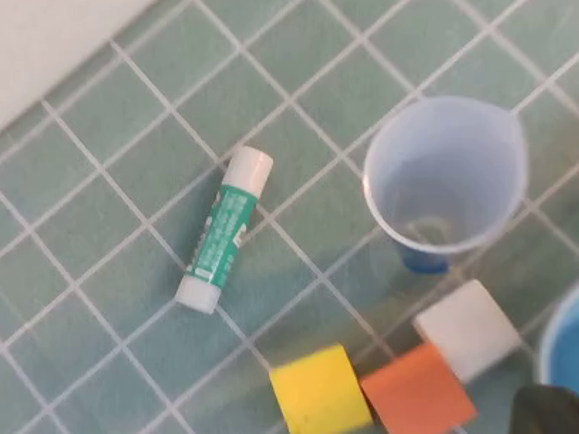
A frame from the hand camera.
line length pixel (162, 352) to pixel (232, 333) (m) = 0.035
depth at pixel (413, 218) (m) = 0.409
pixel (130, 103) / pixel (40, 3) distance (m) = 0.070
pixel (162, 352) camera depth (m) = 0.417
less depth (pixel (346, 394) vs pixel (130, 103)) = pixel (346, 394)
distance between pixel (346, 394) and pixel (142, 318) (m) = 0.114
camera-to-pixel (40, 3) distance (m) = 0.404
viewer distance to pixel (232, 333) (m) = 0.417
